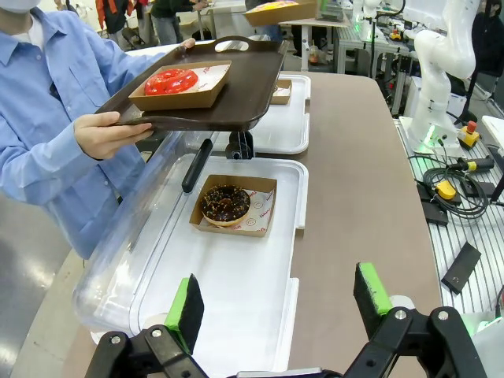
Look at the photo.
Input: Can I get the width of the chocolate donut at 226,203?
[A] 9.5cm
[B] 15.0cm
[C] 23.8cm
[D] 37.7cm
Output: A
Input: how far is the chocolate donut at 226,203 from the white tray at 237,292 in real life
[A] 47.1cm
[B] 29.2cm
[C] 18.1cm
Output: C
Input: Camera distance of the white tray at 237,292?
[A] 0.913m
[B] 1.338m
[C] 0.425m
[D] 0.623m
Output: C
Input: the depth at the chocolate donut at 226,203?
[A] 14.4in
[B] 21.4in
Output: B
